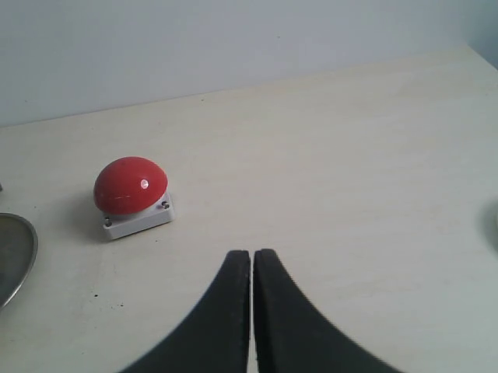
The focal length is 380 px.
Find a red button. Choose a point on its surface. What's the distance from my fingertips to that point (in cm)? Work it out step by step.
Where the fingertips would meet: pixel (252, 279), depth ≈ 12.0 cm
Red button: pixel (132, 183), depth ≈ 44.6 cm
Forward = object depth − fingertip depth = 44.6 − 12.0 = 32.6 cm
Right of the fingertips ≈ -13.5 cm
Down from the fingertips ≈ -2.0 cm
Total distance = √(forward² + right² + down²) = √(32.6² + (-13.5)² + (-2.0)²) = 35.3 cm
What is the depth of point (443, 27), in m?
0.67
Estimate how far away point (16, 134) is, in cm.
69.1
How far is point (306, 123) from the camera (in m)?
0.59
